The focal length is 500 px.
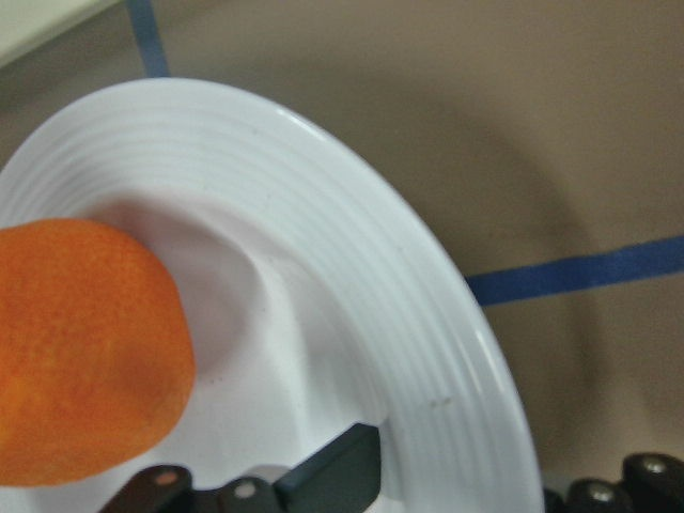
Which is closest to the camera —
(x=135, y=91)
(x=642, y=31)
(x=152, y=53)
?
(x=642, y=31)

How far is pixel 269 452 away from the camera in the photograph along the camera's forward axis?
0.598ft

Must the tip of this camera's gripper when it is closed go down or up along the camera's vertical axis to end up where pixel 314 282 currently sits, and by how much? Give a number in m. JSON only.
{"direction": "up", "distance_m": 0.050}

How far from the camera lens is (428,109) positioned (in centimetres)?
15.5

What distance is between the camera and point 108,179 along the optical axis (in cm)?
16.9

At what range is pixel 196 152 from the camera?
0.499 feet

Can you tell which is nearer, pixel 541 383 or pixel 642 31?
pixel 642 31

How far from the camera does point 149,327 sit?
157 mm

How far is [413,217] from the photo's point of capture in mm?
126

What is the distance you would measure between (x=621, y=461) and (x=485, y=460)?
6.1 cm

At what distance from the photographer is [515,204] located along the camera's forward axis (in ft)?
0.49

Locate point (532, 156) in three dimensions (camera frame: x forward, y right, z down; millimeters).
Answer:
(147, 56, -30)

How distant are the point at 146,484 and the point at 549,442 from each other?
121 millimetres

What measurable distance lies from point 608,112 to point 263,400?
0.14 m

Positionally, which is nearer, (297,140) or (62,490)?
(297,140)

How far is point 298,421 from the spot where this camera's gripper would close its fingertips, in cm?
3.1

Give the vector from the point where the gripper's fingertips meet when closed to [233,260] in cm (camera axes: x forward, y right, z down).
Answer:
(0.6, -4.9, -5.6)

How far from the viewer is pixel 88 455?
0.15 m

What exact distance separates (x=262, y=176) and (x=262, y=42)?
0.06 m

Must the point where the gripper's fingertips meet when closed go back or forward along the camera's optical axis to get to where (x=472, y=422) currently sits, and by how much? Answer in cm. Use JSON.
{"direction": "back", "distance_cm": 3.5}

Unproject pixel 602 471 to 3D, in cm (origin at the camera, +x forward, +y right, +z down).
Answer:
(15.6, 8.1, 6.8)

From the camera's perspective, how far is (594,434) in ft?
0.51

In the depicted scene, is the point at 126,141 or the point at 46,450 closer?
the point at 46,450

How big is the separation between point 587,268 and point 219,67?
138 mm

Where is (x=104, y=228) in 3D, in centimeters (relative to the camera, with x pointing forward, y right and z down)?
(16.9, -8.2, -1.0)

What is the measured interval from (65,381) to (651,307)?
0.17 meters

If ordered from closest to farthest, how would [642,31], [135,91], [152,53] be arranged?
[642,31] < [135,91] < [152,53]
